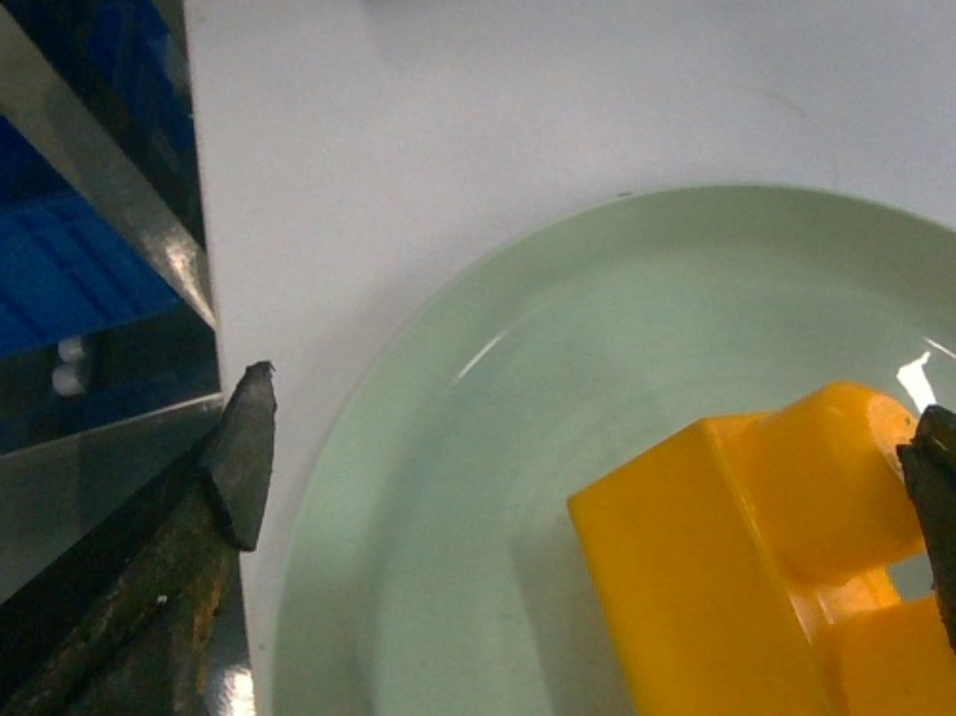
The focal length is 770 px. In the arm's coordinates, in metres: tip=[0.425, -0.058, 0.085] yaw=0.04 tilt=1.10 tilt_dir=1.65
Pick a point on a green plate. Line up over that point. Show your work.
Green plate: pixel (456, 561)
Going straight down, the gripper lands at: (584, 535)
Offset right in the image ≈ -0.026 m
Offset up in the image ≈ 0.000 m
Image right, in the arm's axes = (cos(yaw), sin(yaw)) = (cos(0.04), sin(0.04)) = (0.999, 0.040)
Image up, in the arm's axes = (-sin(yaw), cos(yaw)) = (-0.040, 0.999)
Move = offset right × image right + offset up × image up = -0.026 × (0.999, 0.040) + 0.000 × (-0.040, 0.999) = (-0.026, -0.001) m
Goal = tip + move = (0.425, -0.058) + (-0.026, -0.001) = (0.399, -0.059) m
Length of the move = √((-0.026)² + (-0.001)²) = 0.026 m
Already lined up (within 0.02 m)? 0.026 ≥ 0.02, so no
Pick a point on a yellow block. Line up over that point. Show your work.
Yellow block: pixel (767, 575)
Going straight down, the gripper lands at: (584, 535)
Offset right in the image ≈ 0.026 m
Offset up in the image ≈ -0.012 m
Image right, in the arm's axes = (cos(yaw), sin(yaw)) = (cos(0.04), sin(0.04)) = (0.999, 0.040)
Image up, in the arm's axes = (-sin(yaw), cos(yaw)) = (-0.040, 0.999)
Move = offset right × image right + offset up × image up = 0.026 × (0.999, 0.040) + (-0.012) × (-0.040, 0.999) = (0.026, -0.011) m
Goal = tip + move = (0.425, -0.058) + (0.026, -0.011) = (0.451, -0.069) m
Length of the move = √(0.026² + (-0.011)²) = 0.028 m
Already lined up (within 0.02 m)? 0.028 ≥ 0.02, so no
